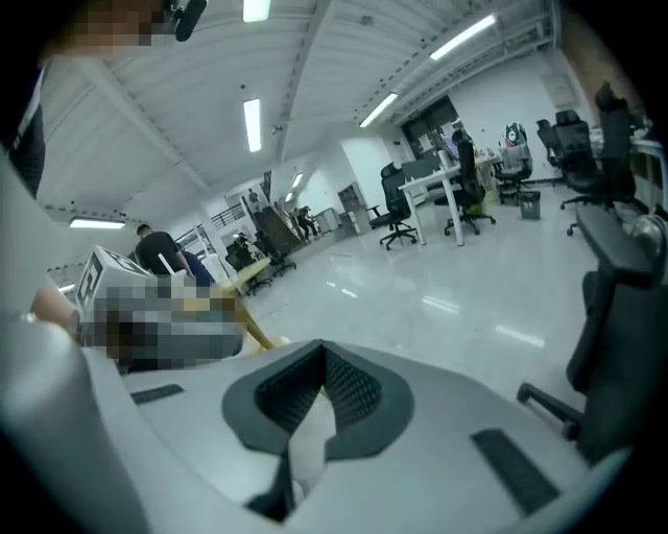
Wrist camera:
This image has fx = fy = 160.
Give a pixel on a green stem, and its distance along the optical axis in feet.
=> No green stem in view, so I can't say.
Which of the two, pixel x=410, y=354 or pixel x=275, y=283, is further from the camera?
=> pixel x=275, y=283
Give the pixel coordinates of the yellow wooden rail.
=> x=247, y=325
